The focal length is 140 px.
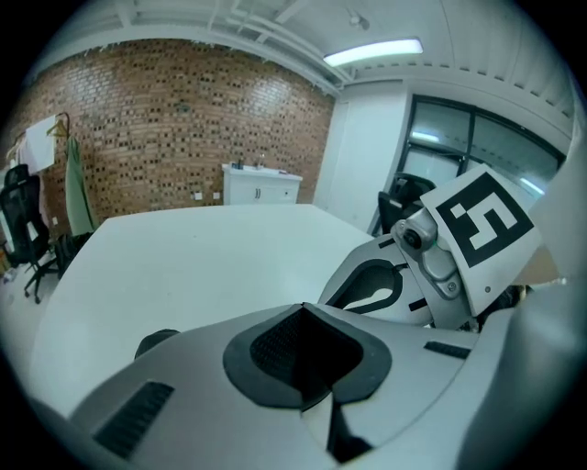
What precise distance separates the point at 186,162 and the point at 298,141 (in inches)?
64.06

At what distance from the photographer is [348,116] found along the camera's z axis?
5.902 feet

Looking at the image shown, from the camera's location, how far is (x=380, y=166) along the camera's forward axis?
5.471 feet

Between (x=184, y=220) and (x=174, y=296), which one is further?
(x=184, y=220)

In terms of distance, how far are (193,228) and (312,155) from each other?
8.123 ft

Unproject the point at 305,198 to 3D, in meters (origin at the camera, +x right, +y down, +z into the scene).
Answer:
(0.144, -0.734, 2.657)

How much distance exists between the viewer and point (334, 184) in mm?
2325

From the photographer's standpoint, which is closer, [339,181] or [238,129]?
[238,129]

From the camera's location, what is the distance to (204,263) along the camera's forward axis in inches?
8.07

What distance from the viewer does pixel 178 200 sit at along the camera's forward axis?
138.5 cm

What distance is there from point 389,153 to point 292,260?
6.941 ft

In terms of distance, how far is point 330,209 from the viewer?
2490mm

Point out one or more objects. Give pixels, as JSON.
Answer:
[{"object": "case", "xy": [156, 342]}]

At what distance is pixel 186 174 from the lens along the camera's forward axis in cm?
131.9

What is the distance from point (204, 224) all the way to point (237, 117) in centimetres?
183.0

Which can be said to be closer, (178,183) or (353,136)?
(178,183)

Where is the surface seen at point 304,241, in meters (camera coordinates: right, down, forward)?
(0.015, 0.013, 0.329)

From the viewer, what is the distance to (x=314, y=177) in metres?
2.52
